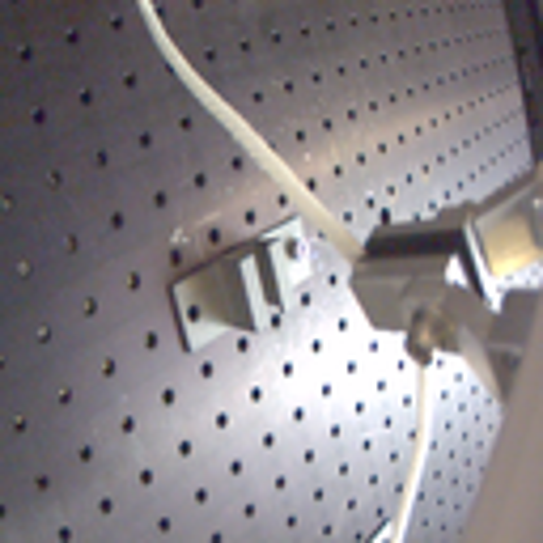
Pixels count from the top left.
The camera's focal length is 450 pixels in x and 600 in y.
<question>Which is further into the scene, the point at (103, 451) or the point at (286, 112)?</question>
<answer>The more distant is the point at (286, 112).</answer>
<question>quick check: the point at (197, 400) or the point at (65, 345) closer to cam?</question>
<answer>The point at (65, 345) is closer.</answer>
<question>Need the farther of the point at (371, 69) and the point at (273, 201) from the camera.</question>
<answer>The point at (371, 69) is deeper.</answer>
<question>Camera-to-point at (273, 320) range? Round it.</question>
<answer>It's 11in away.</answer>
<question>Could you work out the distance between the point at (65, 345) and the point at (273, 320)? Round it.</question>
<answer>5in or so.</answer>
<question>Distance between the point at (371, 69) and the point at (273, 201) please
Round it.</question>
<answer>That's roughly 5in.</answer>
